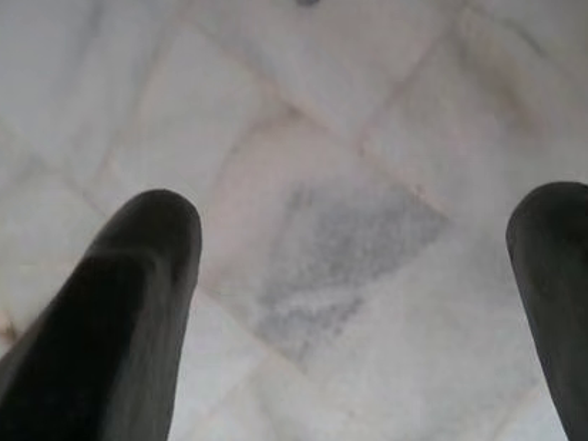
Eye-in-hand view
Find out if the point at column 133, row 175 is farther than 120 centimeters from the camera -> no
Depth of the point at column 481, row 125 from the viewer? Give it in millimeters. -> 597 millimeters.
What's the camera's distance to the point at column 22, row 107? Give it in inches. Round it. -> Looks like 29 inches.
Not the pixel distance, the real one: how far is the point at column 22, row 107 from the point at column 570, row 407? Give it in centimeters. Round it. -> Just about 78 centimeters.
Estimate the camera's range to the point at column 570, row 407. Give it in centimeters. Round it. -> Maybe 8 centimeters.
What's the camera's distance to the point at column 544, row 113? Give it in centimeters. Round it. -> That's 58 centimeters.
